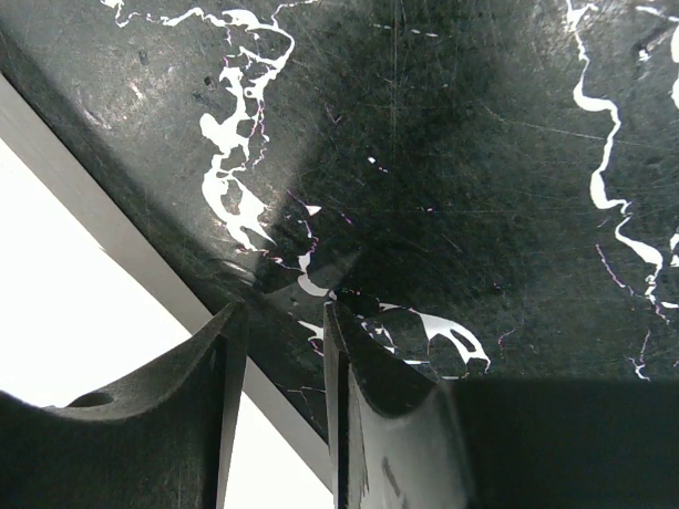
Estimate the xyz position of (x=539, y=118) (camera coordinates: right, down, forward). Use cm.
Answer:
(4.1, -2.8, 10.1)

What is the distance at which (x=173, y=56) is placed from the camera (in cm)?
10.8

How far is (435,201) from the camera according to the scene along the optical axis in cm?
11.9

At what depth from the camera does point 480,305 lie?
13.7 cm

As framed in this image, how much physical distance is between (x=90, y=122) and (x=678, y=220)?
0.145 meters

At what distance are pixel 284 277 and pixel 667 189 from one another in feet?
0.320

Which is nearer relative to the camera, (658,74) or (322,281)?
(658,74)

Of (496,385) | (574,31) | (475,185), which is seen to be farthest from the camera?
(475,185)

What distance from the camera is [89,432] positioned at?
44 millimetres

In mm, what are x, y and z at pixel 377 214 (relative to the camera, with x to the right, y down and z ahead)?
(9, -10, 125)

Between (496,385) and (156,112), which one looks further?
(156,112)

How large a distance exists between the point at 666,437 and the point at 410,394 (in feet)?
0.153

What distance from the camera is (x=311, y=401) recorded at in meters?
0.186

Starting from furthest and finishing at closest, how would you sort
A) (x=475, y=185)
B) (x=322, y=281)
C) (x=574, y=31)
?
1. (x=322, y=281)
2. (x=475, y=185)
3. (x=574, y=31)

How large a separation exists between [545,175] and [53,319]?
17.9 cm

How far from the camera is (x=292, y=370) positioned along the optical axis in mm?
176

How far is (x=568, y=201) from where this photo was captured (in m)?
0.111

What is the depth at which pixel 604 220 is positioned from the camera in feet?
0.369

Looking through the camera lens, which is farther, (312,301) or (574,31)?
(312,301)

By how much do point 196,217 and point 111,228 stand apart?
0.027 m

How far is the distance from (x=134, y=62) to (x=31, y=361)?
16.3 cm

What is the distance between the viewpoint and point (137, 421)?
0.057 meters

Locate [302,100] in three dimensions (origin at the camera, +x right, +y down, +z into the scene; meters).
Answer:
(-0.008, -0.035, 0.109)
